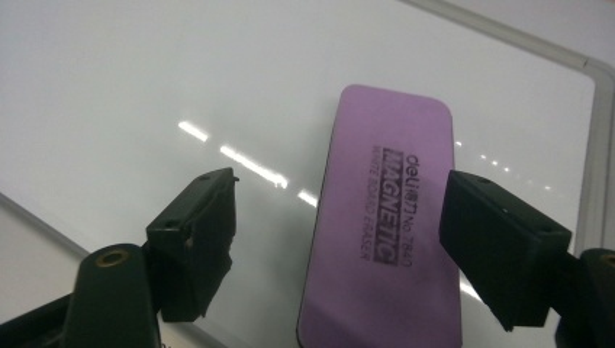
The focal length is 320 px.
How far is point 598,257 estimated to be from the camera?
60 mm

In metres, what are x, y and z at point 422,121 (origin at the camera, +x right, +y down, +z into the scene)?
(0.051, -0.023, 0.139)

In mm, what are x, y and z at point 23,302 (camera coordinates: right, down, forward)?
(-103, 47, 115)

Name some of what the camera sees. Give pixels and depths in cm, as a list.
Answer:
- purple magnetic eraser (392, 218): 11.7 cm
- whiteboard (145, 87): 17.0 cm

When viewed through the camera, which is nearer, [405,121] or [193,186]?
[193,186]

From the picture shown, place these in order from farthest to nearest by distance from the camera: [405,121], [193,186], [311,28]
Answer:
[311,28] > [405,121] > [193,186]

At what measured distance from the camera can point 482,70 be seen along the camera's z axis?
195 mm

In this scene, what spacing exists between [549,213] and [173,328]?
17.8 cm

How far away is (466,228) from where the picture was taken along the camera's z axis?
0.264ft

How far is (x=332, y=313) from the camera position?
8.7 centimetres

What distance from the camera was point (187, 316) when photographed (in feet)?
0.229

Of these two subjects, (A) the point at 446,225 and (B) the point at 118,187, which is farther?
(B) the point at 118,187

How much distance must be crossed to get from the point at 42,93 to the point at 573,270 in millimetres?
226

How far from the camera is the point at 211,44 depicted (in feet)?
0.617

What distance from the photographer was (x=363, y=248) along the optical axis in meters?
0.112

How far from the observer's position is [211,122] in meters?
0.163

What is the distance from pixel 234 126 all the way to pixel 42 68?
0.113 metres
